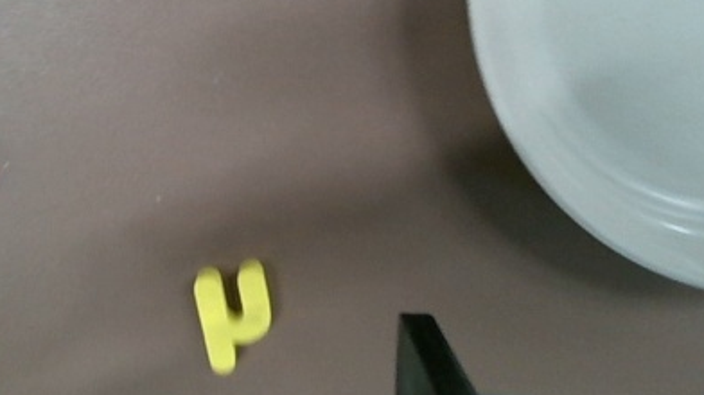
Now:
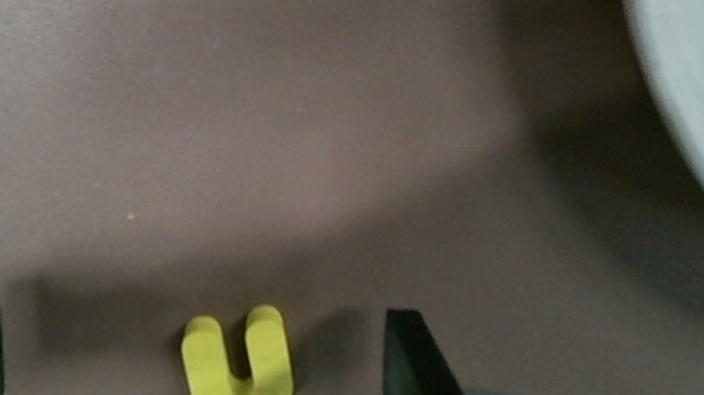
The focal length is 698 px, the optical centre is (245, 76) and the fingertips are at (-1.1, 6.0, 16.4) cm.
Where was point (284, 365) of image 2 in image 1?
[264, 300]
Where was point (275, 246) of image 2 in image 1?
[258, 217]
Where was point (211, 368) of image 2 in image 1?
[214, 303]
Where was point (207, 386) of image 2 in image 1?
[212, 316]
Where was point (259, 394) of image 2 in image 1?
[247, 321]
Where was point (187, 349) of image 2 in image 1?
[198, 290]
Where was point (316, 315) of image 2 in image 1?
[287, 265]
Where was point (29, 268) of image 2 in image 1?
[88, 236]
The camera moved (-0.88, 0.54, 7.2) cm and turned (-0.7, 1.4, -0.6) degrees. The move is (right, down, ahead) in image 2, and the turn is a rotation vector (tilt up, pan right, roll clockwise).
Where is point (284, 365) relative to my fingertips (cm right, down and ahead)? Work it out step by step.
Same point in image 1: (264, 300)
Lens distortion: small
Corrected for the turn = (264, 300) rotated by (0.7, -1.4, 0.6) degrees = (245, 291)
Shift in y = 291 - 365 = -74 px
Pixels from centre = 291 - 76 = 215 px
Depth = (focal length · move down - pixels from centre · move ahead) / shift = (698 · 0.54 - 215 · 7.2) / (-74) = (376.92 - 1548) / (-74) = -1171.08 / (-74) = 15.8 cm
Right of the camera = (x - centre x) · depth / focal length = (284 - 245) · 15.8 / 698 = 0.9 cm
Down from the camera = (y - centre y) · depth / focal length = (365 - 76) · 15.8 / 698 = 6.5 cm
From the fingertips = (right, down, depth) - fingertips = (0.9, 6.5, 15.8) - (-1.1, 6.0, 16.4) = (2.0, 0.5, -0.6) cm
Is that point where the fingertips would close? yes
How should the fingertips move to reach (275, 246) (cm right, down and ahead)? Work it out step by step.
Same point in image 1: (258, 217)
Lens distortion: small
Corrected for the turn = (258, 217) rotated by (0.7, -1.4, 0.6) degrees = (240, 208)
Shift in y = 208 - 246 = -38 px
Pixels from centre = 208 - 76 = 132 px
Depth = (focal length · move down - pixels from centre · move ahead) / shift = (698 · 0.54 - 132 · 7.2) / (-38) = (376.92 - 950.4) / (-38) = -573.48 / (-38) = 15.1 cm
Right of the camera = (x - centre x) · depth / focal length = (275 - 245) · 15.1 / 698 = 0.6 cm
Down from the camera = (y - centre y) · depth / focal length = (246 - 76) · 15.1 / 698 = 3.7 cm
From the fingertips = (right, down, depth) - fingertips = (0.6, 3.7, 15.1) - (-1.1, 6.0, 16.4) = (1.7, -2.3, -1.3) cm
Is that point where the fingertips would close? no
